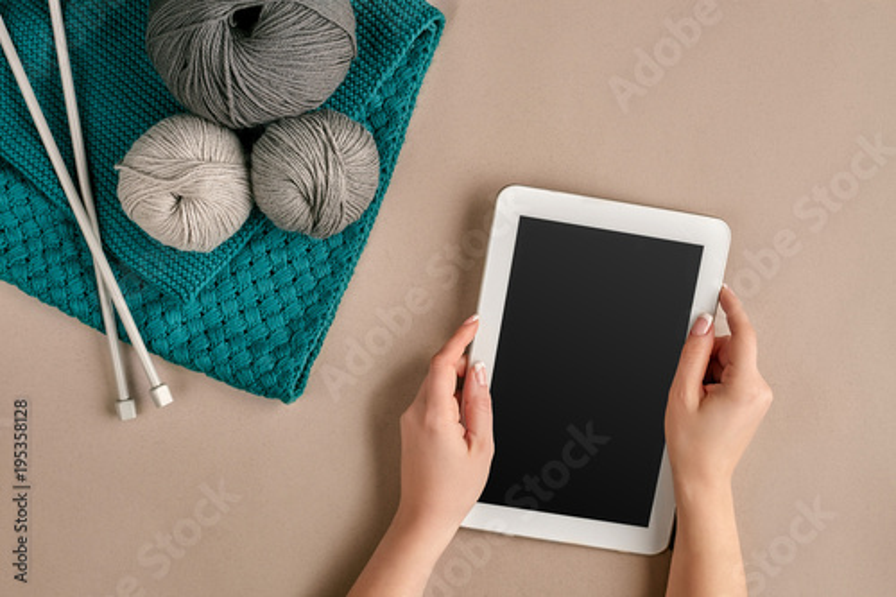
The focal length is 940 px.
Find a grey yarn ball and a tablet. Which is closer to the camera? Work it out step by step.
Grey yarn ball: pixel (187, 183), depth ≈ 58.5 cm
Tablet: pixel (586, 363), depth ≈ 68.0 cm
Depths: 58.5 < 68.0
Closer to the camera: grey yarn ball
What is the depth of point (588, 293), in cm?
67.5
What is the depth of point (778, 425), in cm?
70.3
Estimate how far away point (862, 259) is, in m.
0.697
